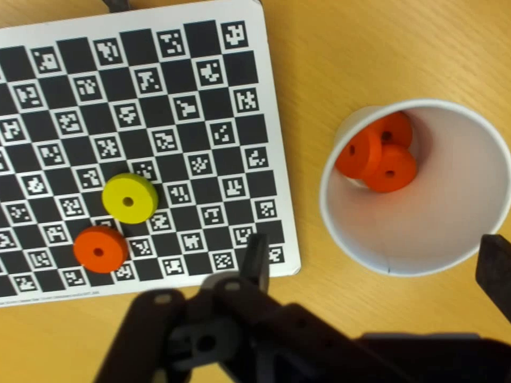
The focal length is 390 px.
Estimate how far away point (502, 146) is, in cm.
16.9
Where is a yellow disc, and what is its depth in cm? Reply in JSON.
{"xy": [140, 193], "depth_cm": 27.0}
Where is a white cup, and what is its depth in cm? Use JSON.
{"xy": [451, 202], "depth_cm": 22.0}
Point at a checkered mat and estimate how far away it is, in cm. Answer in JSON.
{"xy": [220, 143], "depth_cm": 26.7}
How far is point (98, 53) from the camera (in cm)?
24.4
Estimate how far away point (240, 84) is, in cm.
25.2
